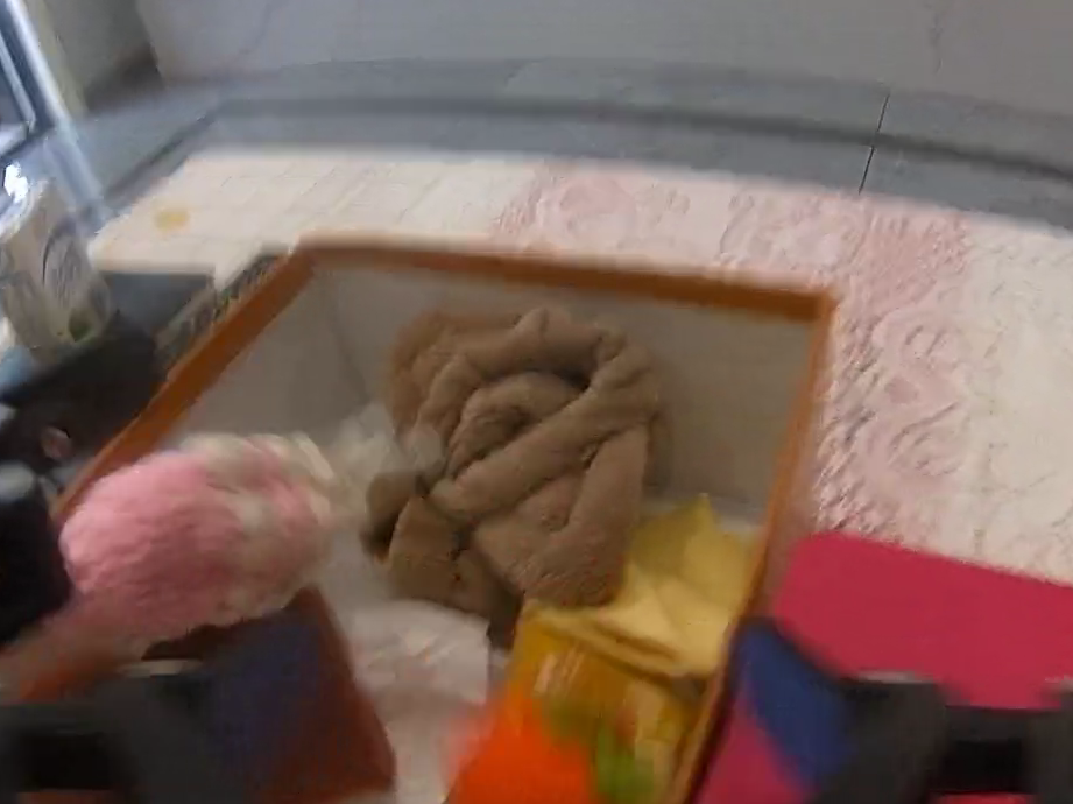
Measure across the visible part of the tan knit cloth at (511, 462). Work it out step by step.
True size ~ 10.4 cm
Edges: (489, 616), (534, 310)
Size in pixels = sqrt((534 - 489)**2 + (616 - 310)**2) = 309 px
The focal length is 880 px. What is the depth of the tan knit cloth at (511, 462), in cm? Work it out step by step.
Distance from the camera = focal length * true size / size in pixels = 880 * 10.4 / 309 = 29.6 cm
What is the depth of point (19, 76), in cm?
222.9
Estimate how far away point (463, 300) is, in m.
0.322
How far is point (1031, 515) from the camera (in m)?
0.318
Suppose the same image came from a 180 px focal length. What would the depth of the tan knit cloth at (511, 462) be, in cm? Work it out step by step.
Distance from the camera = focal length * true size / size in pixels = 180 * 10.4 / 309 = 6.1 cm
